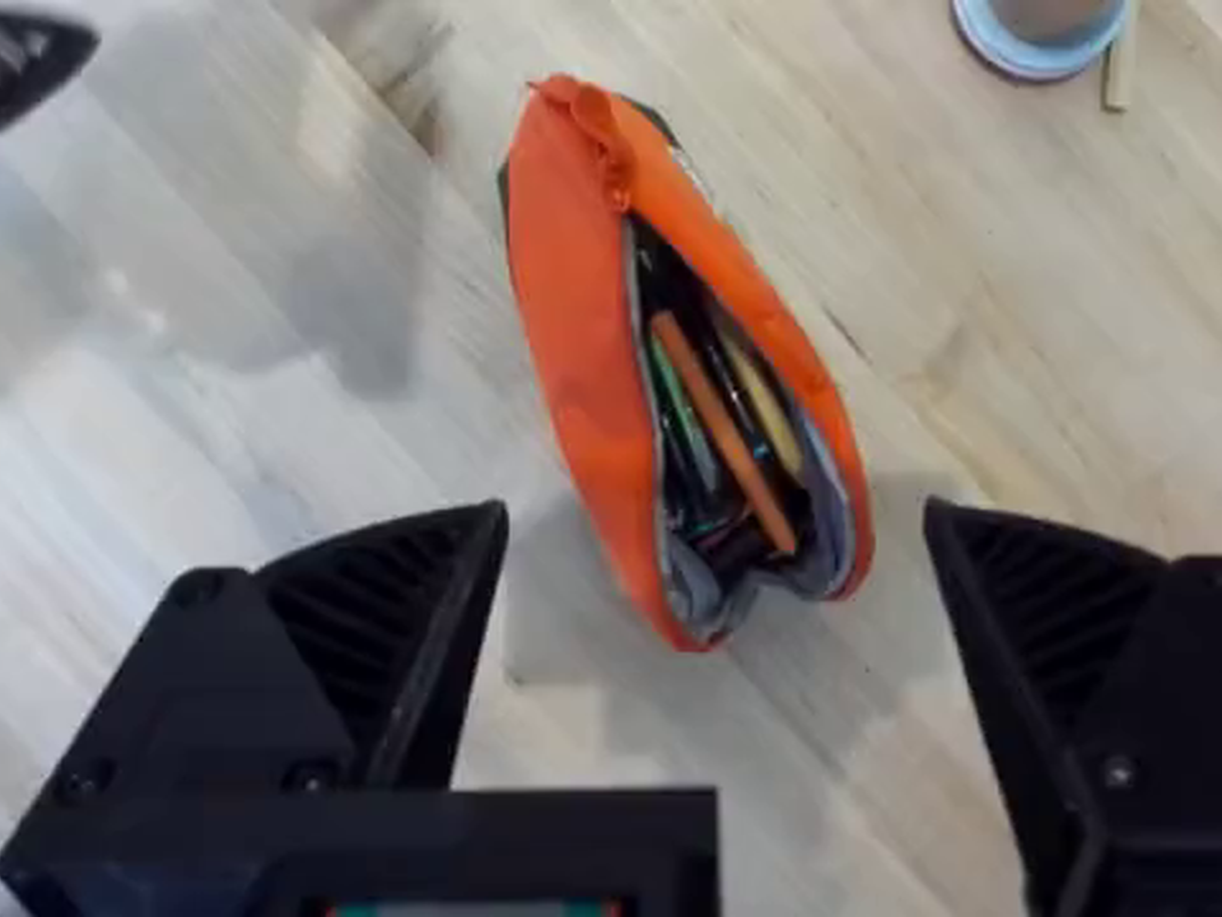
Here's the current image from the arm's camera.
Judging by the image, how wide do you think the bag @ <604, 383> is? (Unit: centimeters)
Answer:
around 10.0 cm
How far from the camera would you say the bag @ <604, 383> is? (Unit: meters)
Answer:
around 0.332 m
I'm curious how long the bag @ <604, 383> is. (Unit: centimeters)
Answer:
around 21.3 cm
